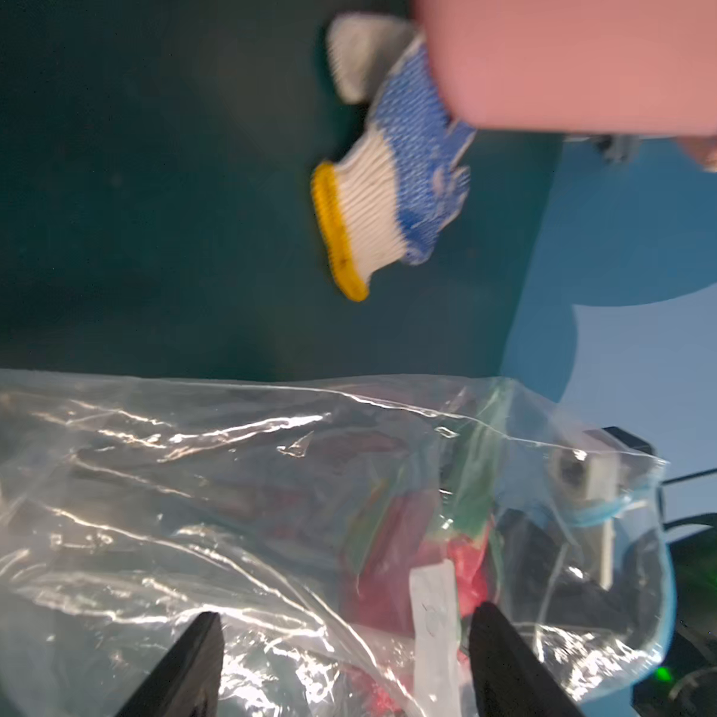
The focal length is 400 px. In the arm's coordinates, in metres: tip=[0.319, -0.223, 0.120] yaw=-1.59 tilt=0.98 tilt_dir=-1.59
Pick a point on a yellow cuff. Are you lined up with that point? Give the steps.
Yellow cuff: at (337, 230)
Going straight down, the gripper lands at: (107, 448)
Offset right in the image: about 0.127 m
Offset up in the image: about 0.057 m
Image right, in the arm's axes = (cos(yaw), sin(yaw)) = (cos(-1.59), sin(-1.59)) = (-0.019, -1.000)
Image up, in the arm's axes = (-sin(yaw), cos(yaw)) = (1.000, -0.019)
Move = offset right * image right + offset up * image up = 0.127 * (-0.019, -1.000) + 0.057 * (1.000, -0.019) = (0.055, -0.128) m
New position = tip + move = (0.319, -0.223) + (0.055, -0.128) = (0.374, -0.351) m
Length of the move = sqrt(0.055^2 + (-0.128)^2) = 0.139 m
Lined up (within 0.02 m)? 0.139 >= 0.02, so no
